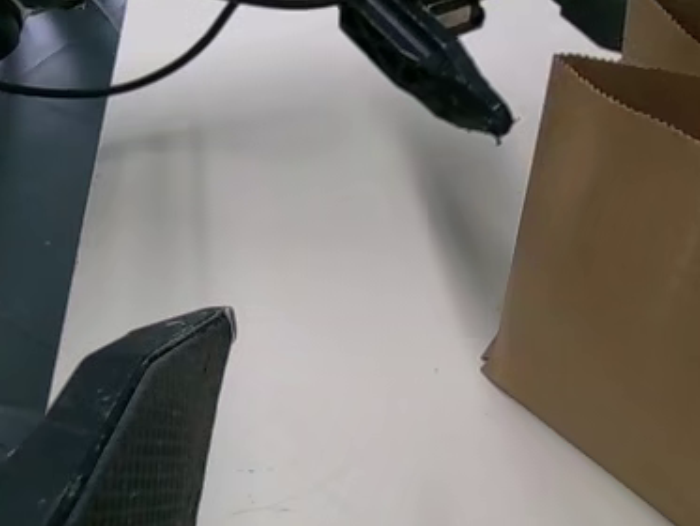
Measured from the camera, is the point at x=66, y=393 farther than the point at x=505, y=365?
no

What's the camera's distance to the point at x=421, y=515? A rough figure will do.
~0.28 m

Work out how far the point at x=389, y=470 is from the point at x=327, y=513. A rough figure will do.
~0.03 m

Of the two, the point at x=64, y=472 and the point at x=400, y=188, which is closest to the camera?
the point at x=64, y=472

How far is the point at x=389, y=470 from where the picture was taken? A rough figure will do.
~0.29 m

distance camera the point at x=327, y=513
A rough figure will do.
~0.28 m

